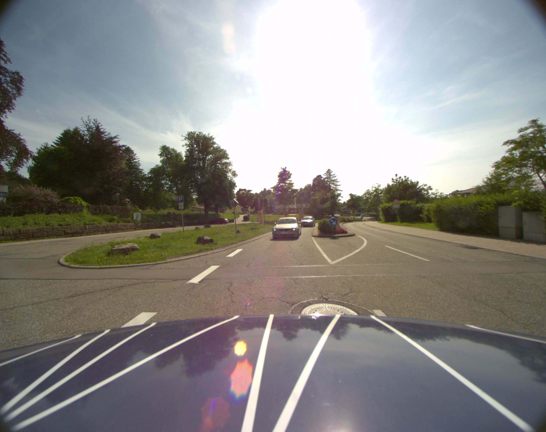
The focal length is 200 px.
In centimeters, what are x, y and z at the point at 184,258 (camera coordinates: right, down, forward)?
(-349, 168, 768)

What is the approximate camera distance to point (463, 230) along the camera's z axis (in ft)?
38.9

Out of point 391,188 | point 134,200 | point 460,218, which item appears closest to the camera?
point 460,218

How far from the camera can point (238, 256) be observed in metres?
8.16

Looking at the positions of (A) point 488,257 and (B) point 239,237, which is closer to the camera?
(A) point 488,257

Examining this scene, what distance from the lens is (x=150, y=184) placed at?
205 ft

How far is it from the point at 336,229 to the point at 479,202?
7661 mm

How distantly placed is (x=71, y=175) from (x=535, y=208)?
6791cm

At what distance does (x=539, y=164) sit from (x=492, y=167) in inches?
96.6

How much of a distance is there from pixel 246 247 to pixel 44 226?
15771 mm

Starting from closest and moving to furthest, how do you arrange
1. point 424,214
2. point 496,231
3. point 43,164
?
1. point 496,231
2. point 424,214
3. point 43,164

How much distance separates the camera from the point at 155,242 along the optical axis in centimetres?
1088

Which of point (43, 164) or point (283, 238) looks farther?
point (43, 164)

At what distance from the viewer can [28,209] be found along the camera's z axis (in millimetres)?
23590

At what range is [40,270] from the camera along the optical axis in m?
6.26

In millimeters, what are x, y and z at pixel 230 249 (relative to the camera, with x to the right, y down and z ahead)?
(-2070, 1663, 9636)

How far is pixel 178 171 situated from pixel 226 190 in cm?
1080

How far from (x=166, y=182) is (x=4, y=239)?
63.0 m

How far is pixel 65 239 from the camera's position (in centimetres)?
1447

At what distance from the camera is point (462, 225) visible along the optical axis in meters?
11.6

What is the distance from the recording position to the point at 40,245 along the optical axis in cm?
1132

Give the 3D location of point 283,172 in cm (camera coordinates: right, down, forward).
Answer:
(197, -804, 3653)

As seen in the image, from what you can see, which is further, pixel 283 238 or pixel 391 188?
pixel 391 188
